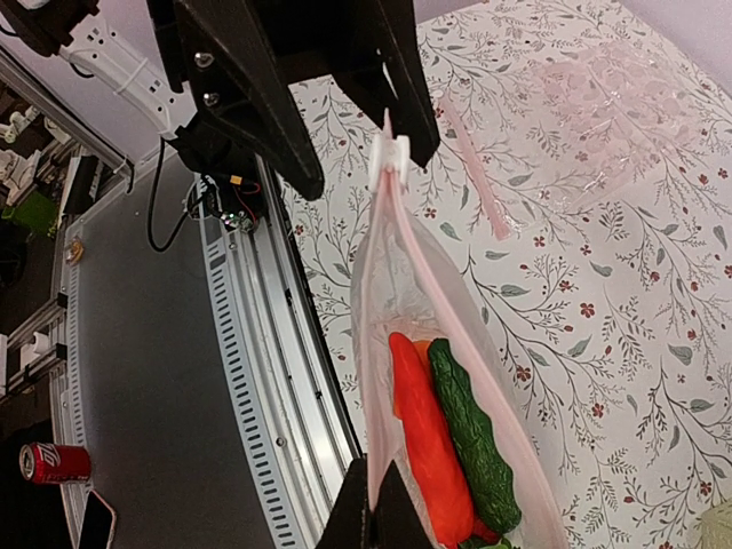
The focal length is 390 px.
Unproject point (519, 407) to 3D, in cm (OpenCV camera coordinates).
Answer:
(15.1, 13.4, 35.1)

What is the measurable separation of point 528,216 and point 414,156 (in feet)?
1.10

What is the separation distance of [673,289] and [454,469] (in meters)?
0.31

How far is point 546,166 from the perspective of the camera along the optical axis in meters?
0.43

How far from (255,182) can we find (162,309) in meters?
0.24

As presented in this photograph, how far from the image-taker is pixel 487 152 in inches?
18.32

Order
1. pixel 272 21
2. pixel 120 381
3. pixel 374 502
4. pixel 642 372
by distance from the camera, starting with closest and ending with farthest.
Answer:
1. pixel 374 502
2. pixel 272 21
3. pixel 642 372
4. pixel 120 381

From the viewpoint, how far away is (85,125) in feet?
1.88

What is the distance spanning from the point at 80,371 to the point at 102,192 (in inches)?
15.41

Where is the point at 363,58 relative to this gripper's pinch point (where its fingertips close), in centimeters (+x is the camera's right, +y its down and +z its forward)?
(-0.3, -14.1, 5.3)

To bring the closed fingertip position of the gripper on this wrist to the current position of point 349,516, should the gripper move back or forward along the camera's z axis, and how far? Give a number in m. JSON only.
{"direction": "back", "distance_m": 0.028}

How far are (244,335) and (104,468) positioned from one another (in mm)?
344

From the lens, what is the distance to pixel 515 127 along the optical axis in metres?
0.47

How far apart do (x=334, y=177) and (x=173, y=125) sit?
0.23 m

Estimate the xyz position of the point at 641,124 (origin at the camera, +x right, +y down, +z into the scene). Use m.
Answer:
(0.372, -0.202, 0.414)

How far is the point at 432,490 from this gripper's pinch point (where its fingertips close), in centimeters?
20.0

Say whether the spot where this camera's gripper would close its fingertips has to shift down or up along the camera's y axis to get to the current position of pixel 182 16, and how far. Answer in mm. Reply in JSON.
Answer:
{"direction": "up", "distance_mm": 134}

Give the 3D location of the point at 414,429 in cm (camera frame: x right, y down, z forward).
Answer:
(3.5, 11.5, 26.9)

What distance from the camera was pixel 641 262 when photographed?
35.9 cm

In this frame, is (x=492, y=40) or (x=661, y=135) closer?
(x=661, y=135)

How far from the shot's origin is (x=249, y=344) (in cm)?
46.4

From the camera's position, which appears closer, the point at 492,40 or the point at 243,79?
the point at 243,79

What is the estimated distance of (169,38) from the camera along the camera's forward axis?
0.394 feet

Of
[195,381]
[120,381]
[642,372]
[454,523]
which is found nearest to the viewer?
[454,523]

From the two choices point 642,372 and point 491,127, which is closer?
point 642,372

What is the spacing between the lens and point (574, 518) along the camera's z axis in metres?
0.29

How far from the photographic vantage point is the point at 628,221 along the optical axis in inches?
14.93
